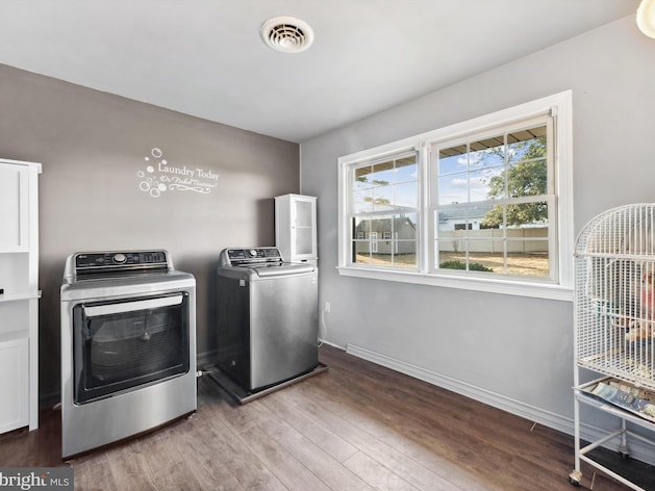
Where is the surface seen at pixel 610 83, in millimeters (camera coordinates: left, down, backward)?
(-1637, -936, -1776)

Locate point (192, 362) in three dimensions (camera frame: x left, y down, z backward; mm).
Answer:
(945, 817, -2135)

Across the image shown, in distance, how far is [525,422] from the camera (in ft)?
6.69

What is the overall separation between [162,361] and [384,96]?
8.71 ft

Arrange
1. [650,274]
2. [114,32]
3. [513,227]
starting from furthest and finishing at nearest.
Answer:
[513,227], [114,32], [650,274]

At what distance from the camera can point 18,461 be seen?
66.1 inches

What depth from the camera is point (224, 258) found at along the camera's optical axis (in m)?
2.79

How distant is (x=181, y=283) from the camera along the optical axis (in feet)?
6.82

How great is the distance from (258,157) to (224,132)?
0.45 metres

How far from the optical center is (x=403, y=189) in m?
2.91

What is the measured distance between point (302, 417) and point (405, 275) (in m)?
1.43

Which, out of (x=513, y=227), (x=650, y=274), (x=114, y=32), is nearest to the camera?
(x=650, y=274)

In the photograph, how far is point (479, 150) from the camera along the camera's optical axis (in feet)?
7.89

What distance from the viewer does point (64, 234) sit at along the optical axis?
7.58 ft

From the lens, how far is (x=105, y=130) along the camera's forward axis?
249 centimetres

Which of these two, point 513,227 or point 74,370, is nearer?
point 74,370

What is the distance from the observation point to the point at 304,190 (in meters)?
3.83

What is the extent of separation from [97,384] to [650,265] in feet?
9.85

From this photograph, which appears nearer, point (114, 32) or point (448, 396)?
point (114, 32)

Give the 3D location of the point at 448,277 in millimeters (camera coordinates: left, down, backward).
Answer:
(-978, 257, -2487)

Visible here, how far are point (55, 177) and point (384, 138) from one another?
2716 millimetres

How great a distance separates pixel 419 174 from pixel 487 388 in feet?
5.86
